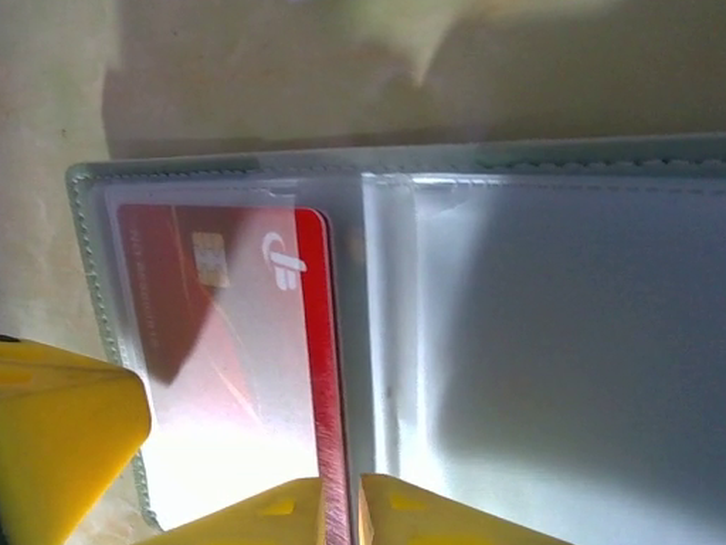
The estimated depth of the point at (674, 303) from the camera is 2.8 inches.
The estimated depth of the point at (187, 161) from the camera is 4.6 inches.
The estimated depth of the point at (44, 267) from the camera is 6.4 inches.
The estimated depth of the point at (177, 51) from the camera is 4.3 inches.
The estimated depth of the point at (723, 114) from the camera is 2.6 inches.
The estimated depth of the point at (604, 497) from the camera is 3.3 inches.
